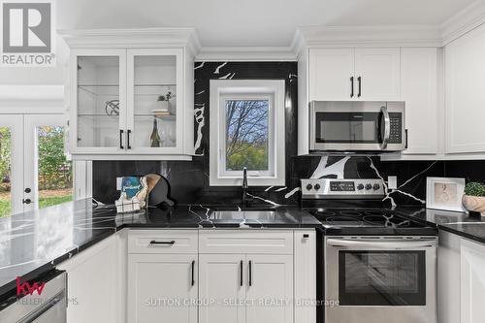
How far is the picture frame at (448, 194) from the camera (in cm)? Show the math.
Edge pixels: (425, 194), (464, 194)
Real size ≈ 28.8 cm
Apparent size = 464 - 425 = 39 px
Focal length ≈ 290 px
Depth = focal length × real size / apparent size = 290 × 28.8 / 39 = 214.2 cm
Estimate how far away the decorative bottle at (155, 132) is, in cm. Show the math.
Edge pixels: (155, 116), (155, 147)
Real size ≈ 23.6 cm
Apparent size = 147 - 116 = 31 px
Depth = focal length × real size / apparent size = 290 × 23.6 / 31 = 220.8 cm
